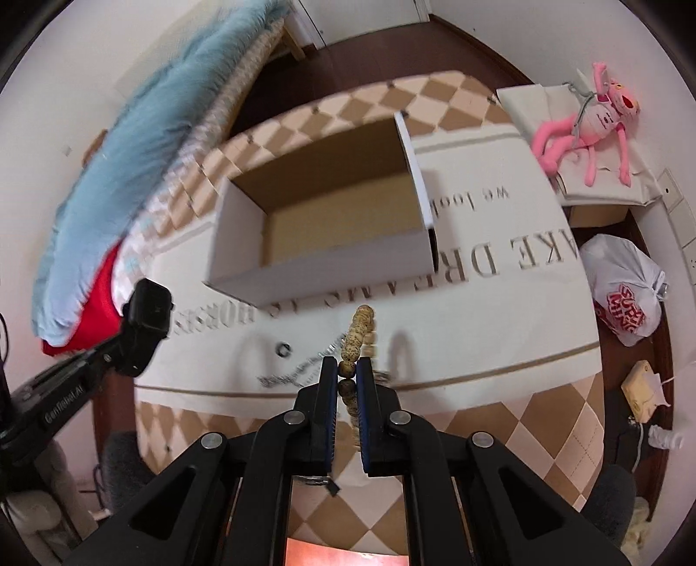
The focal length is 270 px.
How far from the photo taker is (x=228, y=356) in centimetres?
25.6

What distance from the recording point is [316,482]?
187 mm

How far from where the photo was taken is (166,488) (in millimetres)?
39

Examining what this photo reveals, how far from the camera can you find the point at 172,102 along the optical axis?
398mm

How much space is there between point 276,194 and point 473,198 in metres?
0.199

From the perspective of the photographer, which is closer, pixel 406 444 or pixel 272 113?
pixel 406 444

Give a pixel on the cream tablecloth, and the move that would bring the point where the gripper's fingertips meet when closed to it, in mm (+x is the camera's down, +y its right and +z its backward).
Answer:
(500, 313), offset (-24, 116, -49)

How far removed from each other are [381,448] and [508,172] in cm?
26.0

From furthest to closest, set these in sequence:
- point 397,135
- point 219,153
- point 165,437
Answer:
point 219,153
point 165,437
point 397,135

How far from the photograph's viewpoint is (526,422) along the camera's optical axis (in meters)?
0.147

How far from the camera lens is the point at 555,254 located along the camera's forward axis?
17.1 centimetres

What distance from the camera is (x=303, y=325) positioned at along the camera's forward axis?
0.771 ft

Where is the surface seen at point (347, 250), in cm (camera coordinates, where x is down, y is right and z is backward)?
(-2.8, 0.1, -16.4)

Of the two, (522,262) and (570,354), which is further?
(522,262)

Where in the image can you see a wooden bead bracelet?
[360,327]

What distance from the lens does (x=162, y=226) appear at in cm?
40.2

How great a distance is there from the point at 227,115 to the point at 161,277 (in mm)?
527

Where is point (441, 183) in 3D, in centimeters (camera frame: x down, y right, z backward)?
(-10.7, 9.1, -22.7)

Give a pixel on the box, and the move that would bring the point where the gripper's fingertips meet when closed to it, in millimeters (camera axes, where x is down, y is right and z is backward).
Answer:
[322, 261], offset (-60, -16, -46)

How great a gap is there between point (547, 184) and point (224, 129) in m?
0.734
